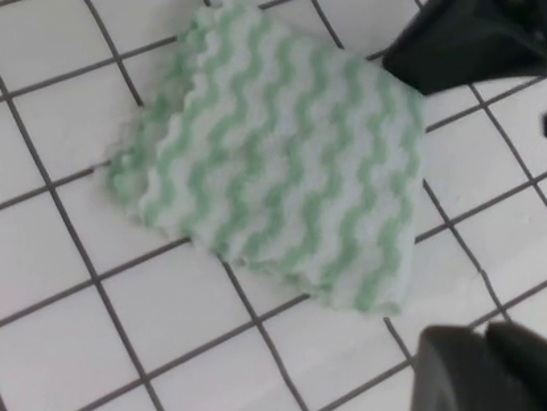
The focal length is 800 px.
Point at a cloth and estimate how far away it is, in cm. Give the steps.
Location: (271, 152)
Edge pixels: (156, 96), (414, 212)
Size in pixels = sqrt((414 - 156)**2 + (212 - 96)**2) = 283 px
Physical size ~ 11.6 cm
Depth = focal length * physical size / size in pixels = 800 * 11.6 / 283 = 32.8 cm
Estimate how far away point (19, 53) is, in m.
0.319
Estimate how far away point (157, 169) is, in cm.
31.3
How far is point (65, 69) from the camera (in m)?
0.320
